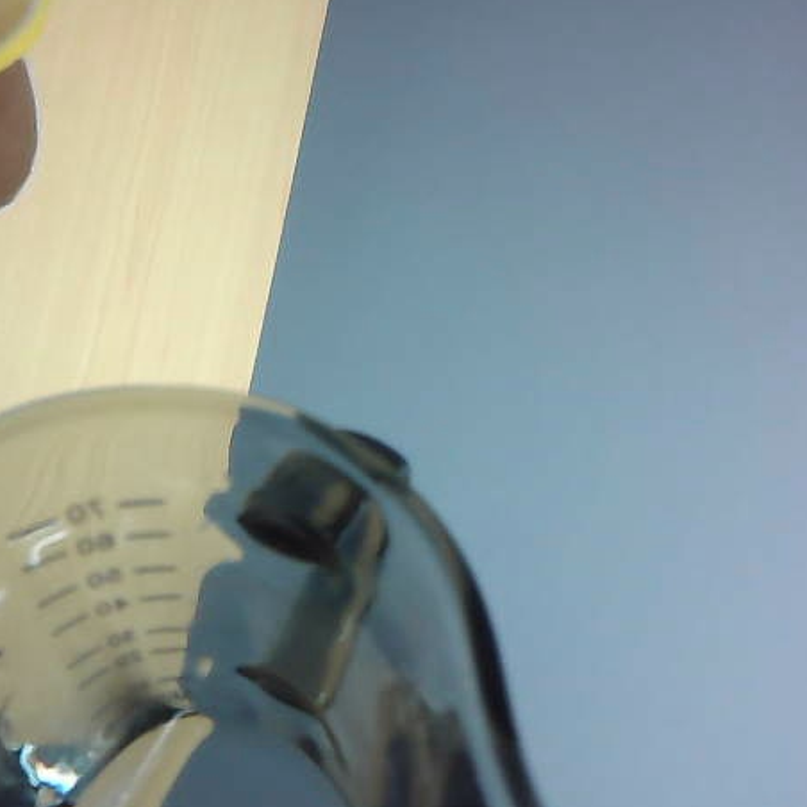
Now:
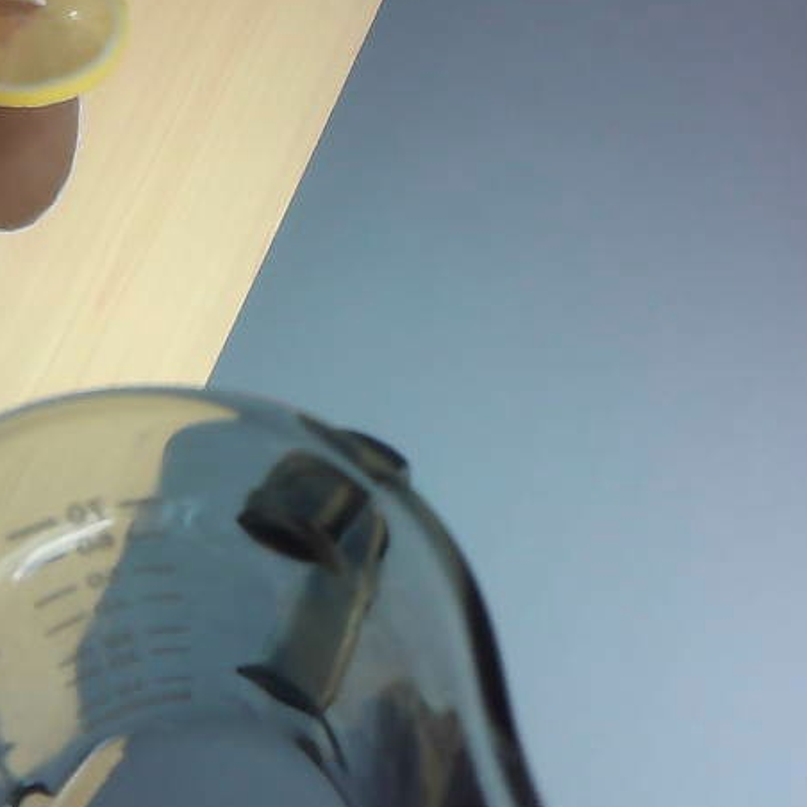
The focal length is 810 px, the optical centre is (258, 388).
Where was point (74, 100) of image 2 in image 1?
[18, 65]
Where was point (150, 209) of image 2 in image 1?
[155, 171]
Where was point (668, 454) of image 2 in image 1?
[751, 286]
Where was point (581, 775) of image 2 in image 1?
[725, 633]
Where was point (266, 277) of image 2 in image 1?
[295, 213]
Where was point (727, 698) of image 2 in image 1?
out of view
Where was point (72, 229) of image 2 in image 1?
[80, 208]
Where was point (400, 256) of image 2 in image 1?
[424, 155]
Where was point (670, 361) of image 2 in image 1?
[733, 188]
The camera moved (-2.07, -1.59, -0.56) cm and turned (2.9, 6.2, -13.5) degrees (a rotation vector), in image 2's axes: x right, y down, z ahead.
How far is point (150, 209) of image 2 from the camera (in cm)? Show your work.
In image 1: (155, 171)
Lens distortion: small
Corrected for the turn = (155, 171) rotated by (-2.9, -6.2, 13.5) degrees = (117, 183)
Parallax in x = 117 − 150 = -33 px
Pixels from centre = 117 − 258 = -141 px
Depth = (focal length × move right − pixels from centre × move ahead) / parallax = (810 × (-2.07) − (-141) × (-0.56)) / (-33) = (-1676.7 − 78.96) / (-33) = -1755.66 / (-33) = 53.2 cm
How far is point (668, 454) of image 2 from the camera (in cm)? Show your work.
In image 1: (751, 286)
Lens distortion: small
Corrected for the turn = (751, 286) rotated by (-2.9, -6.2, 13.5) degrees = (643, 433)
Parallax in x = 643 − 668 = -25 px
Pixels from centre = 643 − 258 = 385 px
Depth = (focal length × move right − pixels from centre × move ahead) / parallax = (810 × (-2.07) − 385 × (-0.56)) / (-25) = (-1676.7 − (-215.6)) / (-25) = -1461.1 / (-25) = 58.4 cm
